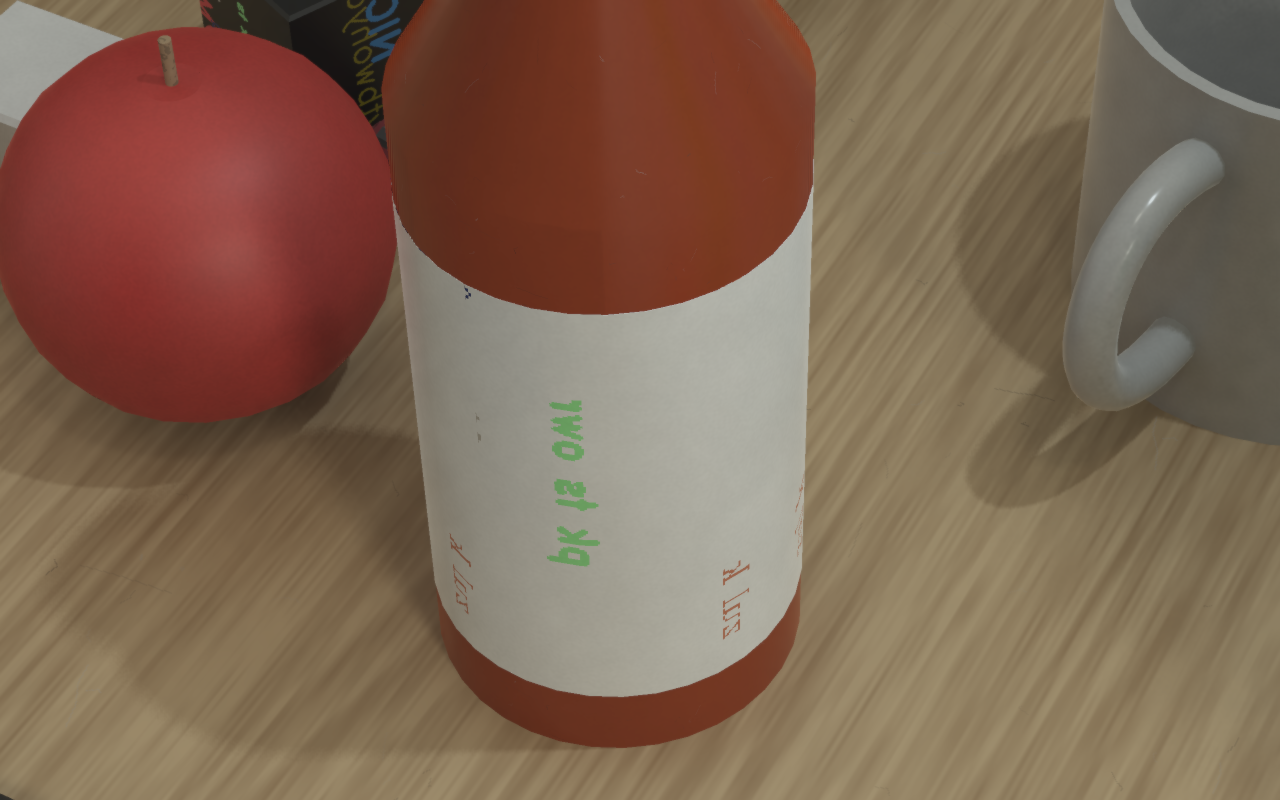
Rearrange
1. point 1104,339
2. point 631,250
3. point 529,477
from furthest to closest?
point 1104,339
point 529,477
point 631,250

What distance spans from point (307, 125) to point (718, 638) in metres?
0.126

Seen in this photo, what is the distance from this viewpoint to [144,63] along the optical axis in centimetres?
54.2

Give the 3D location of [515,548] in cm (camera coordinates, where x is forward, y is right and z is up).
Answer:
(48.3, -2.1, -2.5)

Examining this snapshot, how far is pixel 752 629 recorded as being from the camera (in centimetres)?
50.8

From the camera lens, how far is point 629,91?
0.420 m

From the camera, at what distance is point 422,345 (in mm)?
468

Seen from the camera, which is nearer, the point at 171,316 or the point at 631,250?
the point at 631,250

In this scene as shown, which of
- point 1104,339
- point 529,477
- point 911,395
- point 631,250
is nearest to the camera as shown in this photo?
point 631,250

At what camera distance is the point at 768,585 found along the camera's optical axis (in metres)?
0.504

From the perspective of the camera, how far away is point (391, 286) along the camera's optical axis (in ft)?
1.976

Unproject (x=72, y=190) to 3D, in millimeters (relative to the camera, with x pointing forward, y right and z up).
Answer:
(529, -105, 39)

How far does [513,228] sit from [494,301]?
17 millimetres

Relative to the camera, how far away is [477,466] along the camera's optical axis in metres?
0.474

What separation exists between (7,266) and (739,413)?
0.526 ft

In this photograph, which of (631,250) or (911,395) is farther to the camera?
(911,395)

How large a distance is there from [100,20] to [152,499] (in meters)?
0.154

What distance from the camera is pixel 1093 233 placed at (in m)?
0.570

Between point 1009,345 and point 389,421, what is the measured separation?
0.419 feet

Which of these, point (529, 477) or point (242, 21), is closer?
point (529, 477)

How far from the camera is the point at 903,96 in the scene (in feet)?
2.107

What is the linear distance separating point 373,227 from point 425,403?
77 millimetres

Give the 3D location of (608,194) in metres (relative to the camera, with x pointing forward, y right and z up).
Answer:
(0.424, -0.005, 0.031)
